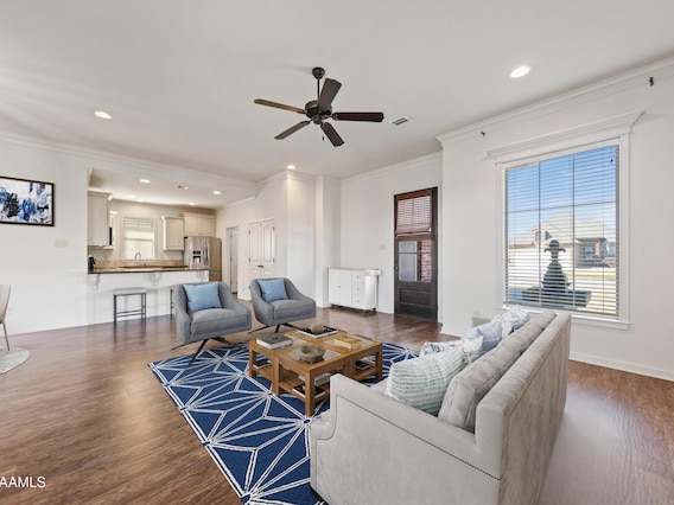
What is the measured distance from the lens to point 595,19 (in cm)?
245

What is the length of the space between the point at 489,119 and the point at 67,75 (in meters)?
5.03

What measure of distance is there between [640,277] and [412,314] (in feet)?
10.8

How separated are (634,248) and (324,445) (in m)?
3.80

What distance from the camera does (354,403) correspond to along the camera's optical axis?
51.0 inches

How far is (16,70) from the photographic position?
2.74 m

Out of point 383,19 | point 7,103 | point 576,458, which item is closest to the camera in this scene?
point 576,458

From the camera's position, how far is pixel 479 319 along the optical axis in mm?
3721

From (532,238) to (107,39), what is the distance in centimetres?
503

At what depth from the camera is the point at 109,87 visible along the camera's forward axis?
306 cm

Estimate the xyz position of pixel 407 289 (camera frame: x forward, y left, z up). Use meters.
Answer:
(5.97, -1.40, -0.76)

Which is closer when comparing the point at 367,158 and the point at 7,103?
the point at 7,103

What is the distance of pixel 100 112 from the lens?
11.7 ft

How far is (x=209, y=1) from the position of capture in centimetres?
210

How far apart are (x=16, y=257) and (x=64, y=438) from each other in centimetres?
400

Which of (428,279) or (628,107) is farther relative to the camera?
(428,279)

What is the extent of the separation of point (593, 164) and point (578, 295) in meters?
1.53

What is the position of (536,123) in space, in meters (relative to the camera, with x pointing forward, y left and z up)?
(3.82, -2.50, 1.62)

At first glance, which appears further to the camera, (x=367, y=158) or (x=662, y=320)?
(x=367, y=158)

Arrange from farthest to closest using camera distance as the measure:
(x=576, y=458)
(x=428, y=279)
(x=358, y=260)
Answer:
(x=358, y=260) > (x=428, y=279) > (x=576, y=458)

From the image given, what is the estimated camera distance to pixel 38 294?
14.3 ft

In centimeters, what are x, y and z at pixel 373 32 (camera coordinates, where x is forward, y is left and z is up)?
(248, -29, 186)

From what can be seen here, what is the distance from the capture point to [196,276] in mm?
6052
